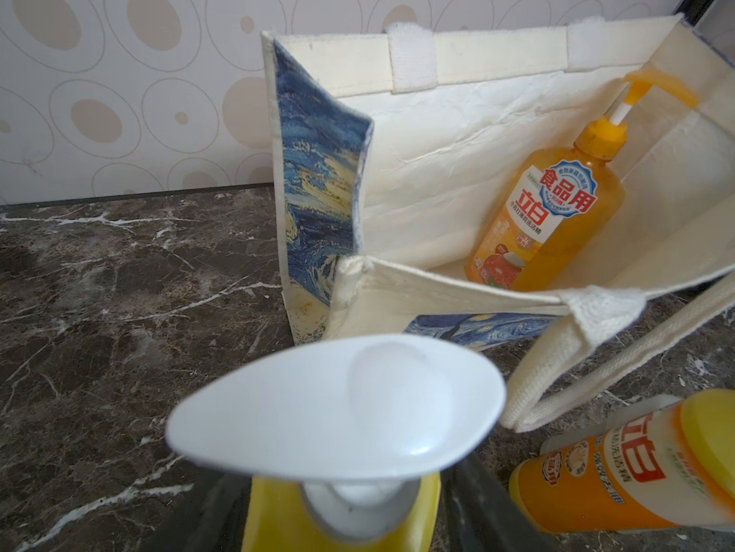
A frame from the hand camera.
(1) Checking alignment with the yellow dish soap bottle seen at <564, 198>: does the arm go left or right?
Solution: right
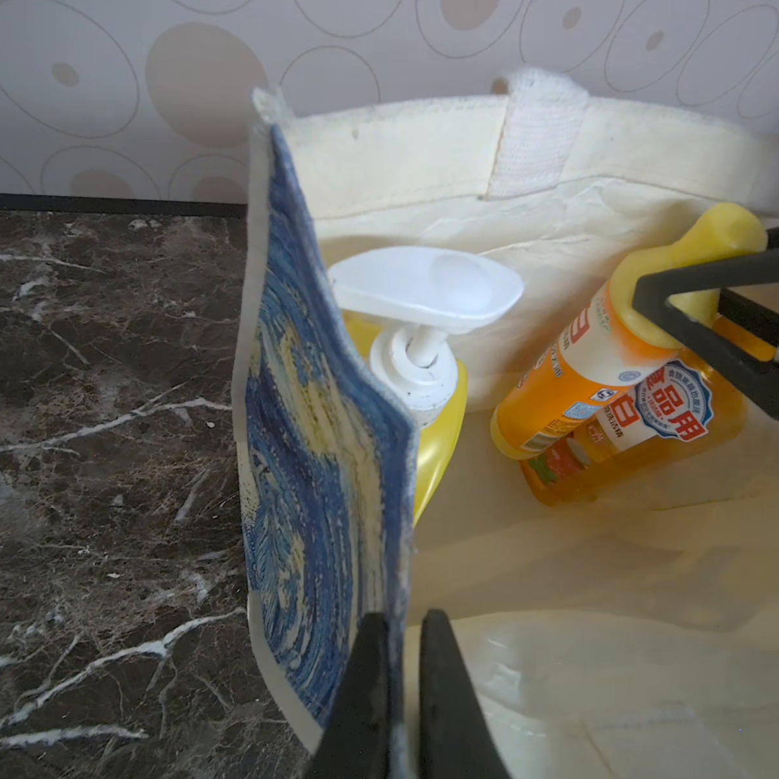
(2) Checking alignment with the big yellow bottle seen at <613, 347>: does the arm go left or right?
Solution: right
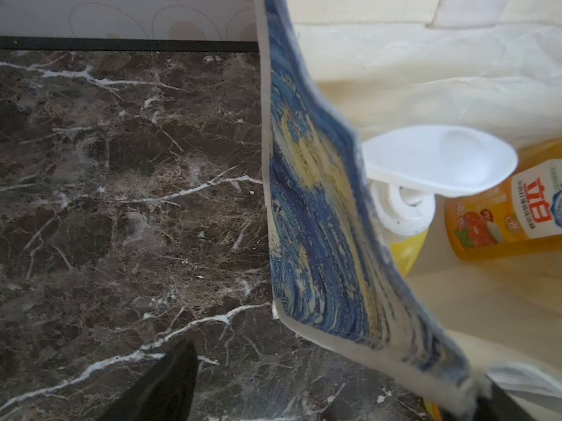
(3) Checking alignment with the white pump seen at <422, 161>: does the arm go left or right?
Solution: right
